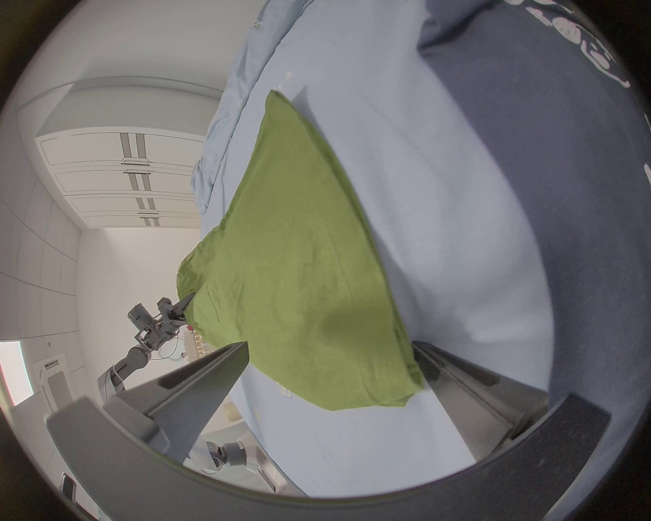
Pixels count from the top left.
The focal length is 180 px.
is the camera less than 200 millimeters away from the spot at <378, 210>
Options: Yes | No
Yes
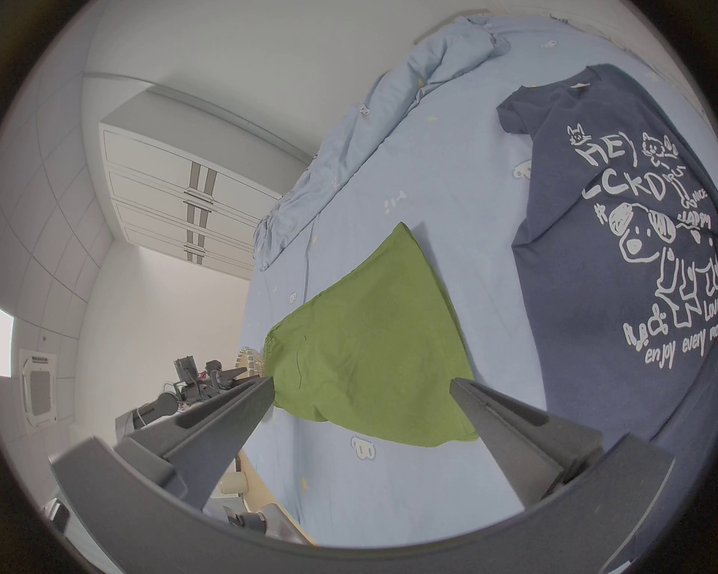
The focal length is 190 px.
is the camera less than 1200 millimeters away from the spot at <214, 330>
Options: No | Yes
No
